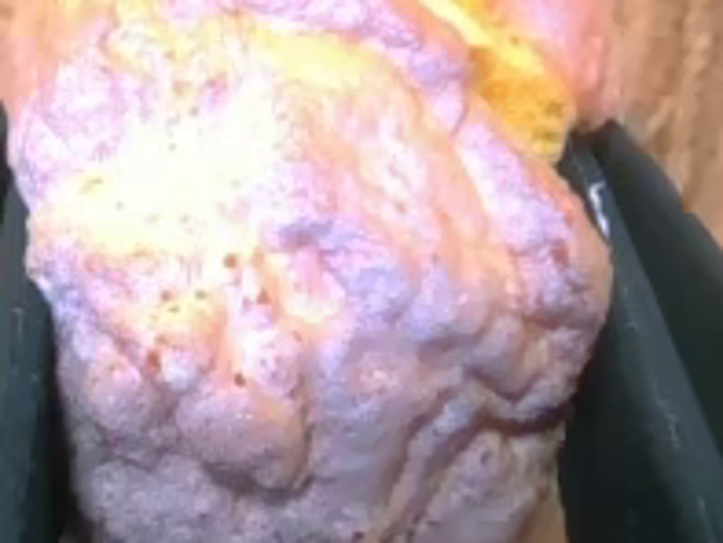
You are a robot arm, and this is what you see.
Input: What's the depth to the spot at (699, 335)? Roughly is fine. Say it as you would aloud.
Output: ten centimetres
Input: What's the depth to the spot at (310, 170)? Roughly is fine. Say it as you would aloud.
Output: eight centimetres
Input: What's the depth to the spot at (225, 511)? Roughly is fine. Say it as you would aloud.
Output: nine centimetres
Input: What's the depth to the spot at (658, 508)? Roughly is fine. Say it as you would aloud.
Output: nine centimetres
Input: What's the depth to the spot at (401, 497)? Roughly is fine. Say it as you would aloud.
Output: nine centimetres
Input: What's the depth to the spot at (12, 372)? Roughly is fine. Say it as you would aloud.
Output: eight centimetres
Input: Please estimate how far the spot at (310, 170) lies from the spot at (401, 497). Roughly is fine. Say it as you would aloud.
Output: three centimetres
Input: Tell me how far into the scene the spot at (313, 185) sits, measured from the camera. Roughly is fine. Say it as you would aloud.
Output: eight centimetres
